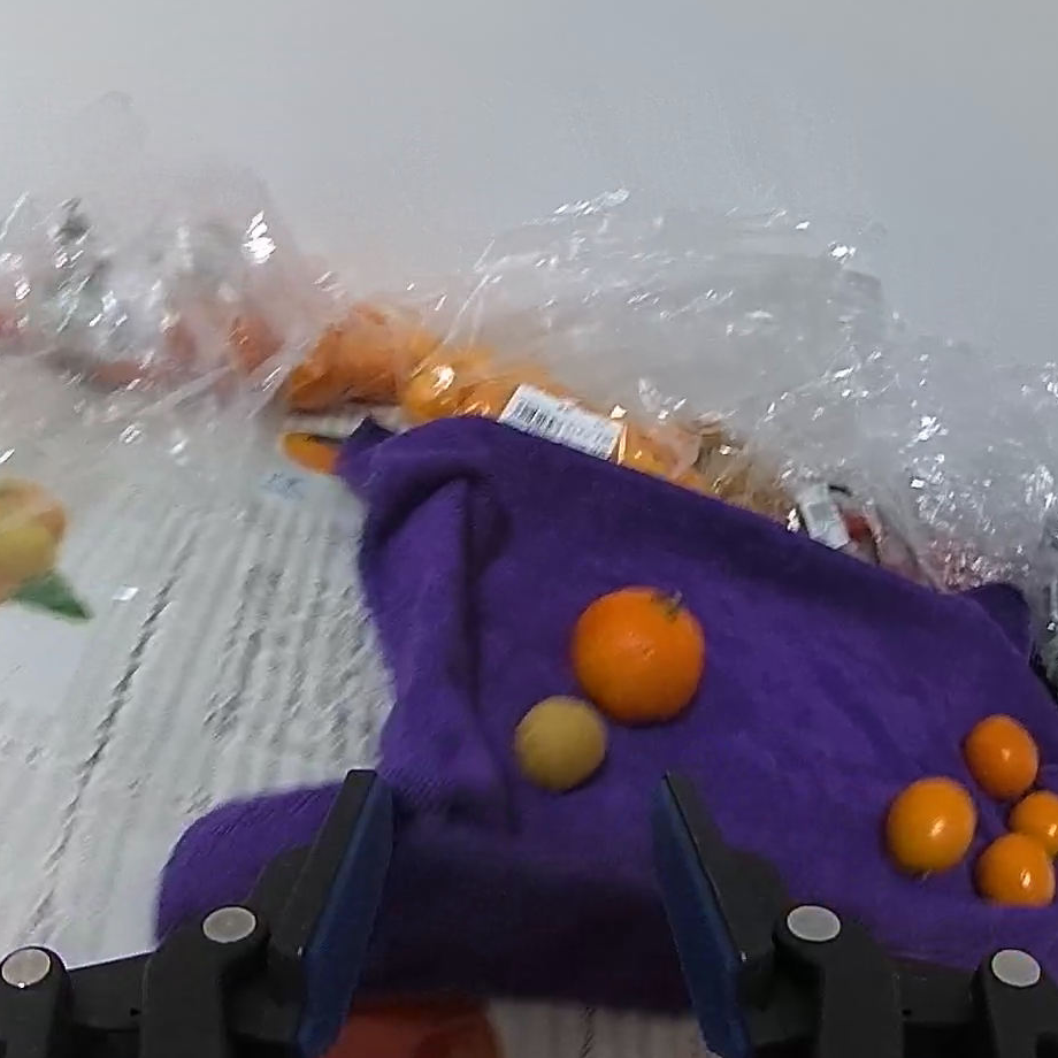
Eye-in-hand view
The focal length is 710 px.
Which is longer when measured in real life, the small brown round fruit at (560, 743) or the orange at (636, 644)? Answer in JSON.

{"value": "orange"}

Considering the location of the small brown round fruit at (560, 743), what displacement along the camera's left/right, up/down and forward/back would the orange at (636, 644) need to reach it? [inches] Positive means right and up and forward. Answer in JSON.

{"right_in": -0.9, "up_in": -1.0, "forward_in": -1.0}

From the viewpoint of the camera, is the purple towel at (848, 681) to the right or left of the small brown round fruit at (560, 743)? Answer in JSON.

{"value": "right"}

